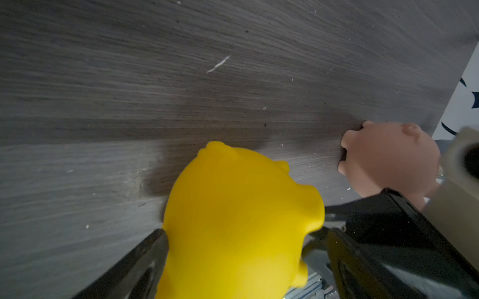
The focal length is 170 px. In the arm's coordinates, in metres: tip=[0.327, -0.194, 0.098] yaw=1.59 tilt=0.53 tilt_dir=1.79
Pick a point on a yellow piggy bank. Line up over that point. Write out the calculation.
Yellow piggy bank: at (242, 216)
Spot straight below the gripper: (244, 238)
Gap right in the picture ≈ -0.005 m
Gap up in the picture ≈ 0.022 m
Picture right, in the arm's axes = (cos(yaw), sin(yaw)) = (cos(1.59), sin(1.59)) = (-0.019, 1.000)
Picture up, in the arm's axes = (-sin(yaw), cos(yaw)) = (-1.000, -0.019)
Move = gap right · picture right + gap up · picture up = -0.005 · (-0.019, 1.000) + 0.022 · (-1.000, -0.019) = (-0.022, -0.005) m
Target = tip + move = (0.327, -0.194) + (-0.022, -0.005) = (0.305, -0.199) m
Distance to move = √((-0.022)² + (-0.005)²) = 0.023 m
Lined up already (within 0.02 m)? 0.023 ≥ 0.02, so no
